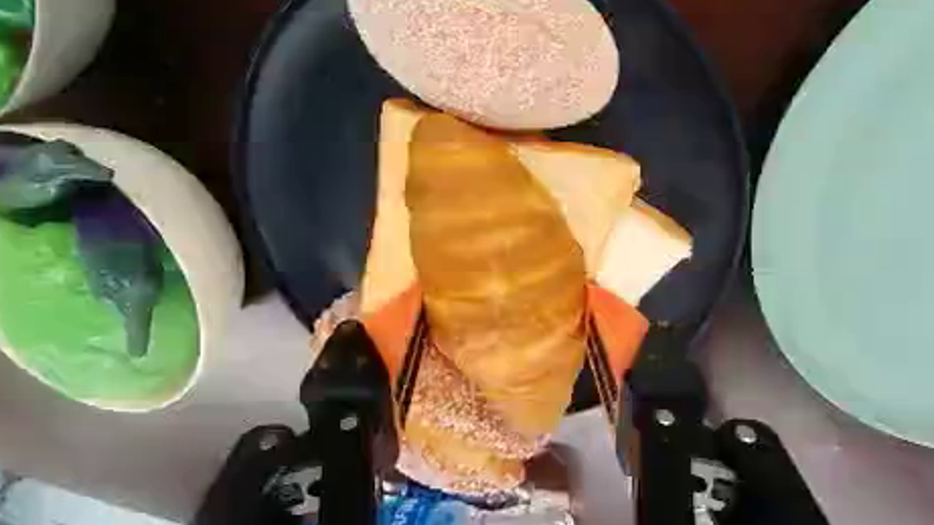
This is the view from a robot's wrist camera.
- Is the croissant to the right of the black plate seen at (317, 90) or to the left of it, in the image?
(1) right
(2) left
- 1
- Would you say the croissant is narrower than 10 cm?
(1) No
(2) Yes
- 2
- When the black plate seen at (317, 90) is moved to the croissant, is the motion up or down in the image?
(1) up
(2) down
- 2
